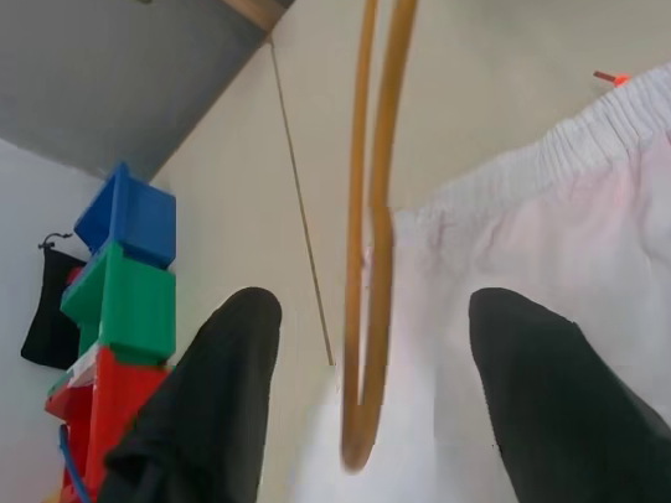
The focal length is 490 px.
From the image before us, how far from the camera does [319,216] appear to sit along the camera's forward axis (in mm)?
390

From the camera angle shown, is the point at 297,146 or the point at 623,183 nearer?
the point at 623,183

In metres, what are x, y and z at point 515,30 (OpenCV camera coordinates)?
(0.108, -0.134, 0.298)

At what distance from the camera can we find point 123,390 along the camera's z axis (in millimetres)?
444

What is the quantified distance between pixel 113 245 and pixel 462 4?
40.9 centimetres

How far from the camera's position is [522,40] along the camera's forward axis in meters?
0.291

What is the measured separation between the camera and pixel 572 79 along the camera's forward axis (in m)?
0.256

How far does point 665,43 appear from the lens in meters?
0.226

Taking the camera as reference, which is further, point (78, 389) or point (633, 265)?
point (78, 389)

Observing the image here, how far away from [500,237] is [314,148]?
0.228 meters

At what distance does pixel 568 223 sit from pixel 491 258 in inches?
1.52

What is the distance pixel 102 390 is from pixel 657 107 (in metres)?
0.449

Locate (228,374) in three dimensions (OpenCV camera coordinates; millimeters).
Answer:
(-17, 19, 76)

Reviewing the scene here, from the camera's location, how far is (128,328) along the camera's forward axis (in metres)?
0.484

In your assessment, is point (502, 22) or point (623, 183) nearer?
point (623, 183)

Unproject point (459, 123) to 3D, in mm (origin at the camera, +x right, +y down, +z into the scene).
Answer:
(77, -80, 306)

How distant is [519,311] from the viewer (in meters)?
0.087

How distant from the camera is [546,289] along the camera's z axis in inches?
8.26

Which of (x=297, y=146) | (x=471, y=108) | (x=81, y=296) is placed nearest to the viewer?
(x=471, y=108)

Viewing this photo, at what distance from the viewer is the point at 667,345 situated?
0.168 m

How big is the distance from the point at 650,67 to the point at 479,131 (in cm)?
9.0

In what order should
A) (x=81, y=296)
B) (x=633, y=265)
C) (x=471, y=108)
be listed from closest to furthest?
(x=633, y=265)
(x=471, y=108)
(x=81, y=296)

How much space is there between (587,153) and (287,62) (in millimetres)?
383
